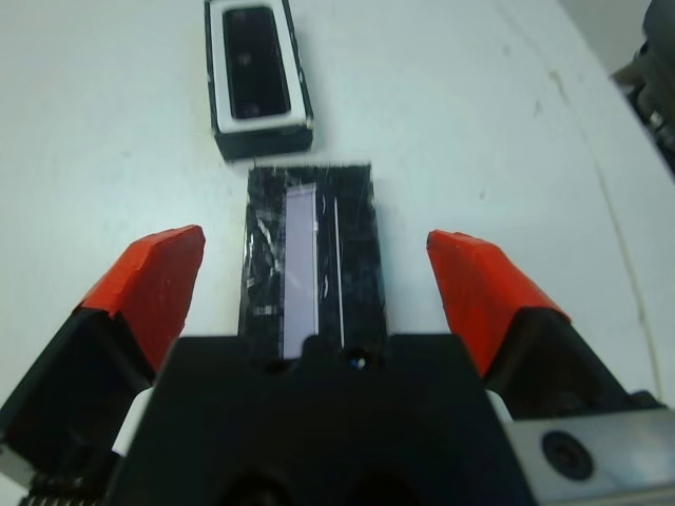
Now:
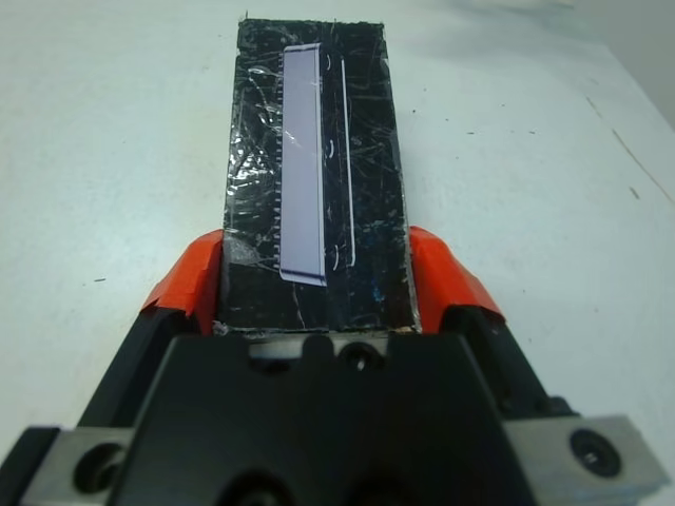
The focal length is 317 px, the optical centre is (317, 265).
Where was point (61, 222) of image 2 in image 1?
[100, 113]
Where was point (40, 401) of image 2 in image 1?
[112, 206]
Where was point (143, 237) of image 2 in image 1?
[154, 117]
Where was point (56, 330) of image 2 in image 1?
[113, 171]
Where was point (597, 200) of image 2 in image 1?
[486, 61]
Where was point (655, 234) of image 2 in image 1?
[532, 80]
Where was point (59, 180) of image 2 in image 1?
[92, 88]
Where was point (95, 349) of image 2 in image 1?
[138, 179]
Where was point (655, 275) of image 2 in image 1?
[524, 108]
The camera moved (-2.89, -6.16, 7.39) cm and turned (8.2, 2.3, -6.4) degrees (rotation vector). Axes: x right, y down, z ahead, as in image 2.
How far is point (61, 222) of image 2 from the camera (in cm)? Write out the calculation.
In image 1: (100, 113)
Lens distortion: small
Corrected for the turn = (100, 113) rotated by (-8.2, -2.3, 6.4) degrees = (110, 140)
Parallax in y = 140 - 222 = -82 px
Pixels from centre = 140 - 265 = -125 px
Depth = (focal length * move down - pixels from centre * move ahead) / parallax = (317 * (-6.16) - (-125) * 7.39) / (-82) = (-1952.72 - (-923.75)) / (-82) = -1028.97 / (-82) = 12.5 cm
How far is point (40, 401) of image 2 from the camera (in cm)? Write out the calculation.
In image 1: (112, 206)
Lens distortion: small
Corrected for the turn = (112, 206) rotated by (-8.2, -2.3, 6.4) degrees = (104, 228)
Parallax in y = 228 - 401 = -173 px
Pixels from centre = 228 - 265 = -37 px
Depth = (focal length * move down - pixels from centre * move ahead) / parallax = (317 * (-6.16) - (-37) * 7.39) / (-173) = (-1952.72 - (-273.43)) / (-173) = -1679.29 / (-173) = 9.7 cm
